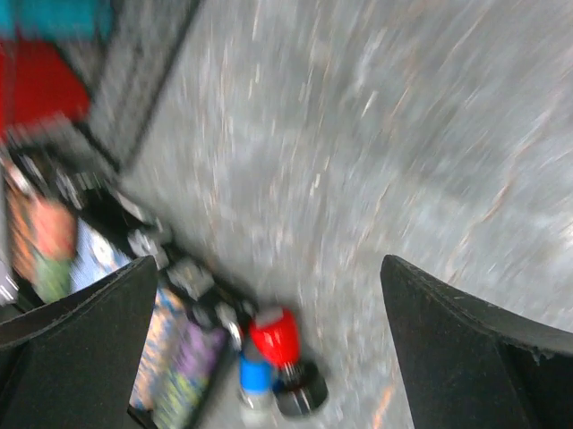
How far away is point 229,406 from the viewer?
393 mm

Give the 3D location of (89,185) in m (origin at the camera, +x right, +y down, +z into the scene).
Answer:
(-0.177, -0.026, 0.342)

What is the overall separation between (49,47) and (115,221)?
155mm

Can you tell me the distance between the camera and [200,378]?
1.088ft

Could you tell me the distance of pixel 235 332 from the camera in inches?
11.33

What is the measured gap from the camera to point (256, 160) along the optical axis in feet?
0.881

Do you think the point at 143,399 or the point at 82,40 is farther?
the point at 143,399

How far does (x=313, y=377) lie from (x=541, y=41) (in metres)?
0.252

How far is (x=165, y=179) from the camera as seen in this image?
0.320 m

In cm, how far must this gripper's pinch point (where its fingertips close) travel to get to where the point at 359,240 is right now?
11.7

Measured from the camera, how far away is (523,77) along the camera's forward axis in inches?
7.11

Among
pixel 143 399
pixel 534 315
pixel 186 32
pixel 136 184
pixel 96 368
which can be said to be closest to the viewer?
pixel 96 368

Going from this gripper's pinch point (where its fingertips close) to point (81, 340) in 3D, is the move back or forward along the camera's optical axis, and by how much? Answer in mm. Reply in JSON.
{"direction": "back", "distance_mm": 61}

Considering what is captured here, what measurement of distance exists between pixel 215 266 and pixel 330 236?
116 millimetres

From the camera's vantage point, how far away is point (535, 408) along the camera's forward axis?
6.4 cm

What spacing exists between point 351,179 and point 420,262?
66 mm

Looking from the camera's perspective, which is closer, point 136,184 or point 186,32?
point 186,32

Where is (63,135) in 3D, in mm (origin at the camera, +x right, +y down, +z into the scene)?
(-214, -76, 361)

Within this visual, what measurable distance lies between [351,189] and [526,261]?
0.102 metres

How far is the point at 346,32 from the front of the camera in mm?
211

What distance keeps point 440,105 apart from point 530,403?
0.167 m

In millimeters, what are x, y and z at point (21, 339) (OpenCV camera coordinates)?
(-50, 24, 71)

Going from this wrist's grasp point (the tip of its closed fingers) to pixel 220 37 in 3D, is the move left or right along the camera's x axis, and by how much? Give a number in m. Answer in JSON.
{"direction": "left", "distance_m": 0.036}

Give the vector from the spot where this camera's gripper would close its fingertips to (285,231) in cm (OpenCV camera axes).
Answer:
(0.6, -0.7, 13.0)

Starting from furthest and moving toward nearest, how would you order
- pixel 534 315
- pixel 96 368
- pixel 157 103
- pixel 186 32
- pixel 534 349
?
pixel 157 103
pixel 186 32
pixel 534 315
pixel 96 368
pixel 534 349

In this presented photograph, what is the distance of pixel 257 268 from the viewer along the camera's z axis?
1.000ft

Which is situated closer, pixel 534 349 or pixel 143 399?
pixel 534 349
